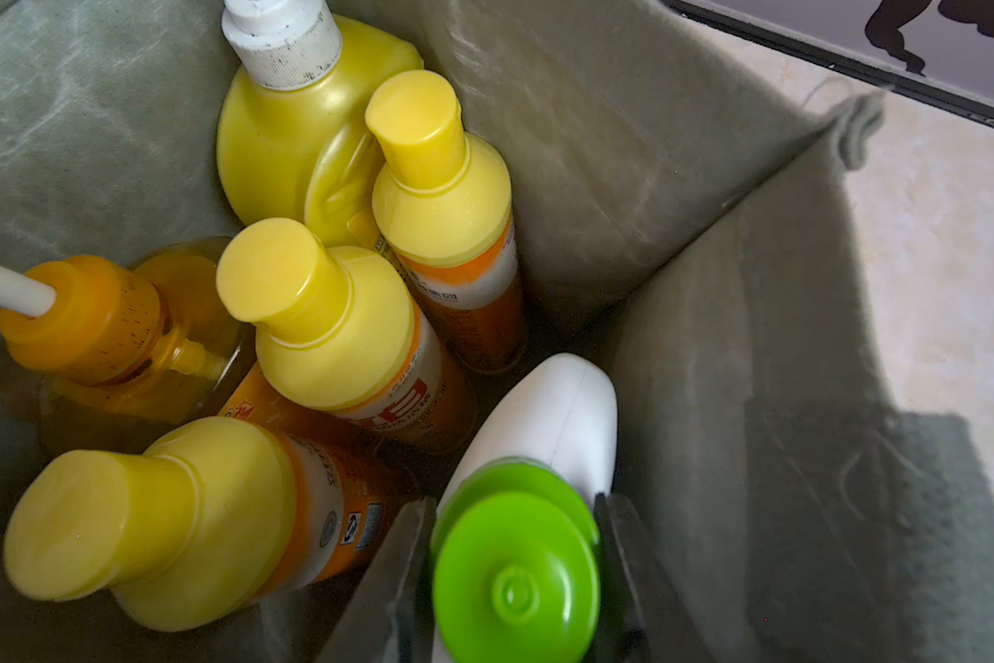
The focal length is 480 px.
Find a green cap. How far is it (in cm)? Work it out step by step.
Pixel: (512, 544)
Edge pixels: (434, 580), (597, 578)
Apparent size = sqrt((597 - 434)^2 + (580 - 578)^2) = 163 px
Physical size ≈ 2.3 cm
Depth = focal length * physical size / apparent size = 480 * 2.3 / 163 = 6.8 cm
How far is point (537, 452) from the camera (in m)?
0.103
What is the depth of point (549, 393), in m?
0.119
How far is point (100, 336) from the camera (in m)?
0.142
